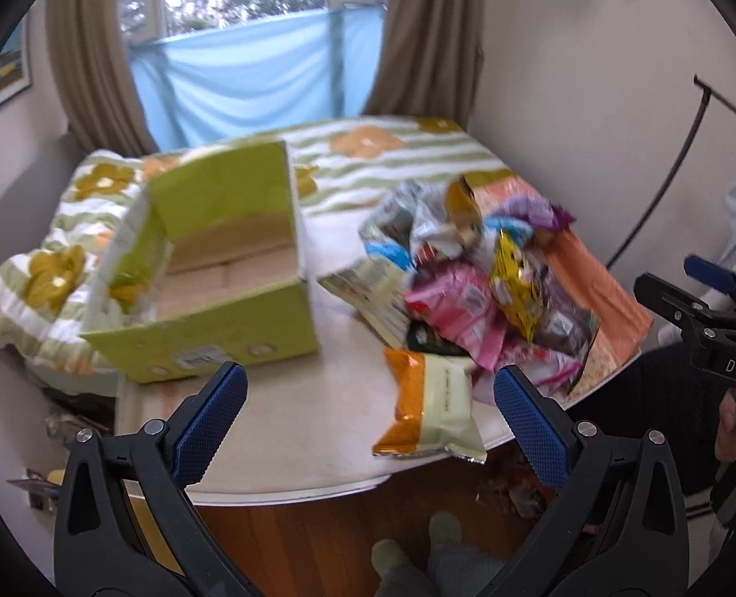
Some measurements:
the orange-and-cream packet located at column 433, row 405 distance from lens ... 24.0 cm
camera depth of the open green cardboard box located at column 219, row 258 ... 41.3 cm
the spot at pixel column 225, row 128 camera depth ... 118.6 cm
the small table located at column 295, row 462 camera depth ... 24.7 cm
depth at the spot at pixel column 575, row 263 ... 36.4 cm
